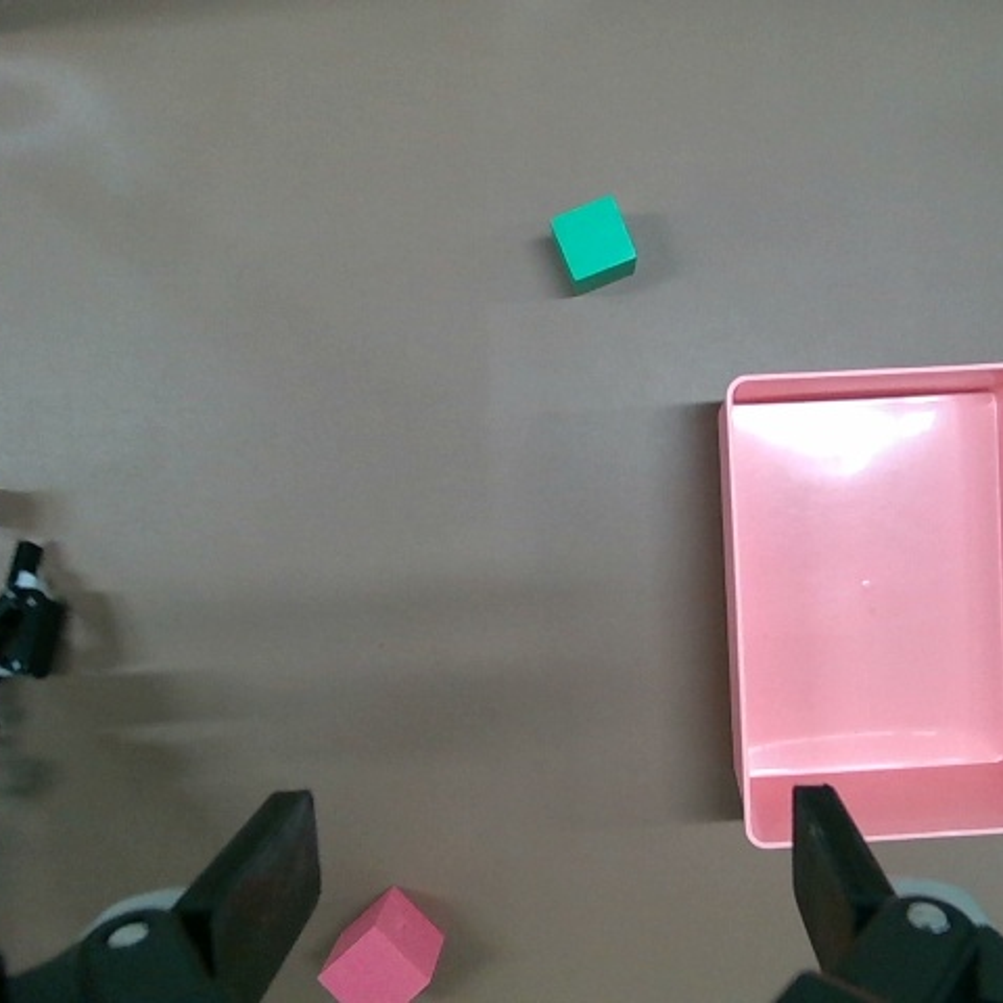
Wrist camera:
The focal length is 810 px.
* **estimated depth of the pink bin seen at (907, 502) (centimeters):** 64.2
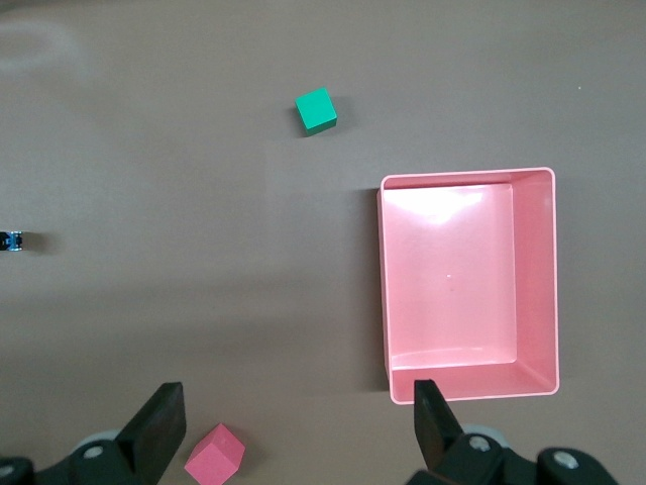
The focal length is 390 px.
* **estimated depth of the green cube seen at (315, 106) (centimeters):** 57.9
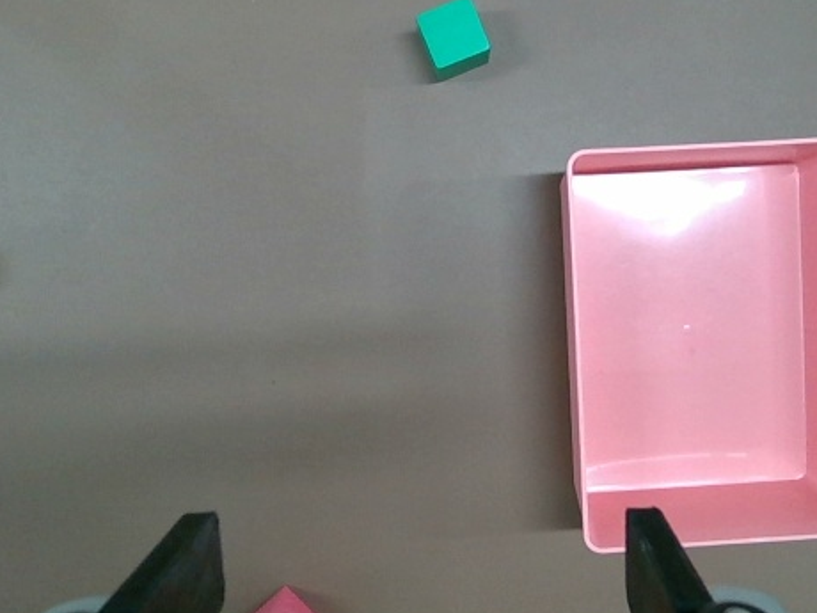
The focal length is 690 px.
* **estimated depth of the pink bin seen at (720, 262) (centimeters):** 63.9
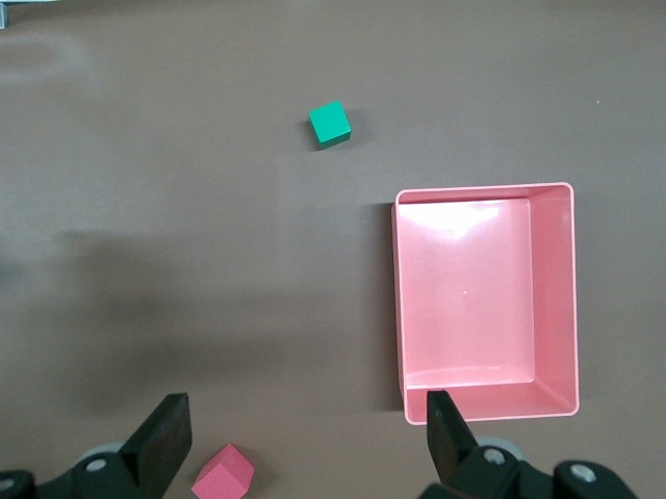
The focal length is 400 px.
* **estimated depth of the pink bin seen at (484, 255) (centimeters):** 64.3
